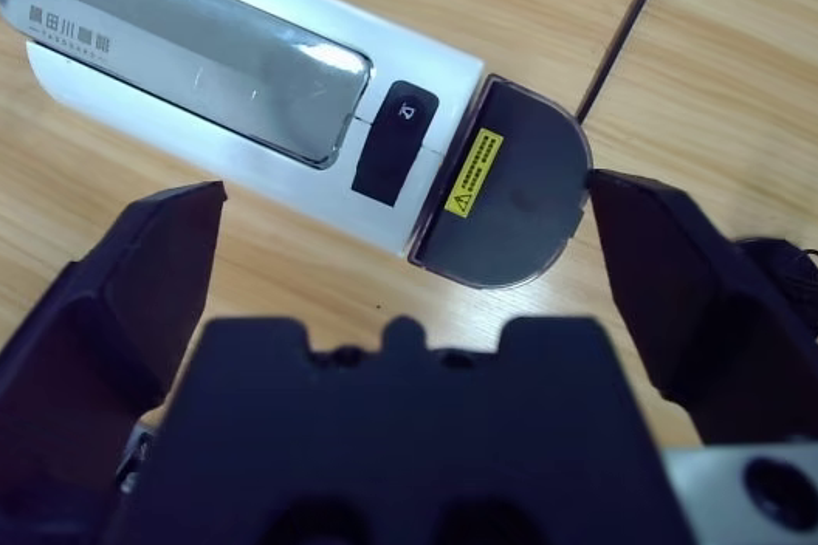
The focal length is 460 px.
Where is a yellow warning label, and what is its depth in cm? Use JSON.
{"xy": [477, 169], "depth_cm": 23.2}
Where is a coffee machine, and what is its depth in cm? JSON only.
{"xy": [267, 112], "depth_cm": 18.7}
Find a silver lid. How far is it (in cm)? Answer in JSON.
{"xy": [180, 48], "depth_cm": 18.8}
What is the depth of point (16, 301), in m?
0.437
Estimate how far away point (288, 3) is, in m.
0.194
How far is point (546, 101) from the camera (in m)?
0.227
